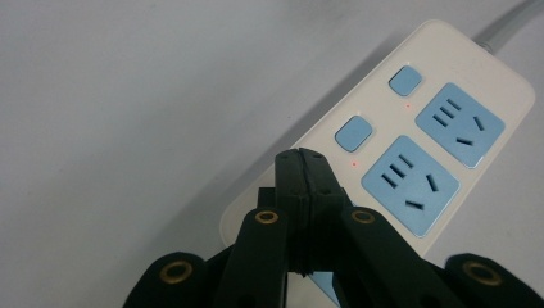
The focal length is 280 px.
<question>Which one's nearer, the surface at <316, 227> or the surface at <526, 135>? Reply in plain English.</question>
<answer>Comparing how far the surface at <316, 227> and the surface at <526, 135> are from the camera, the nearer is the surface at <316, 227>.</answer>
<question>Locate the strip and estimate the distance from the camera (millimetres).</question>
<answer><448, 128>, 132 millimetres</answer>
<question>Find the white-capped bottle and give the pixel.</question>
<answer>I don't see a white-capped bottle.</answer>
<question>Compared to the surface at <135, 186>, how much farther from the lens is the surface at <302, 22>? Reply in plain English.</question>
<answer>The front-to-back separation from the surface at <135, 186> back to the surface at <302, 22> is 42 millimetres.</answer>
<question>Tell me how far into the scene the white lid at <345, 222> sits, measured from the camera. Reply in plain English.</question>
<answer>I don't see any white lid in this image.</answer>
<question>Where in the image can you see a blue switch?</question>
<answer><354, 134></answer>
